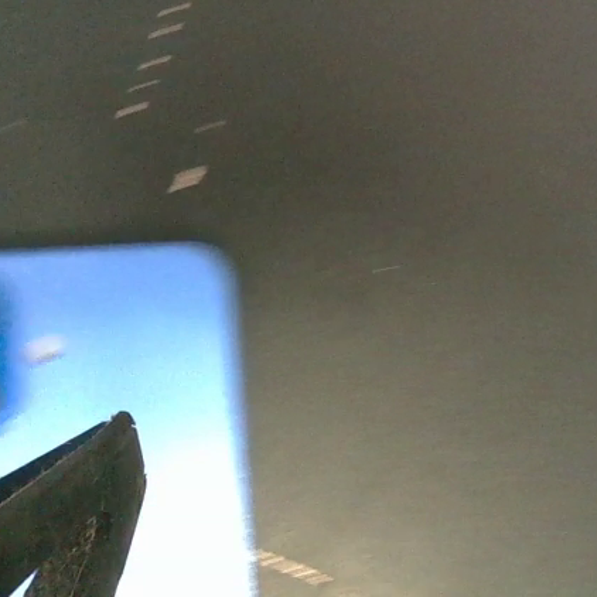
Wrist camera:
TCP approach distance the phone: 1.2 inches.
gripper lateral delta to the phone: Left 2.9 inches.
the phone up/down offset (gripper frame): Up 0.1 inches.
